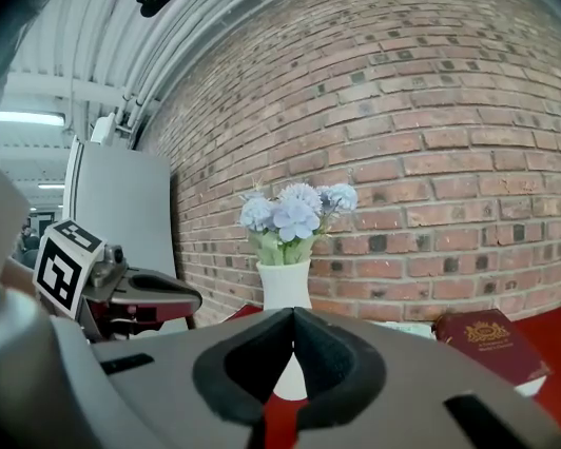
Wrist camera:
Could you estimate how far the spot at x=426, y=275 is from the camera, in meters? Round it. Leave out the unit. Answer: 0.27
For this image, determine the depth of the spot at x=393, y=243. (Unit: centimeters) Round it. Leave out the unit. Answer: 31
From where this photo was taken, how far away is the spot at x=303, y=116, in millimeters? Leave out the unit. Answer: 432
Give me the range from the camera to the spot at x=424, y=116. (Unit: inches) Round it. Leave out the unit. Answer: 10
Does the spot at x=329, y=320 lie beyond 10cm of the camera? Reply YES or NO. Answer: NO.
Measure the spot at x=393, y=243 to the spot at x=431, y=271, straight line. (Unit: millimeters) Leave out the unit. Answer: 112
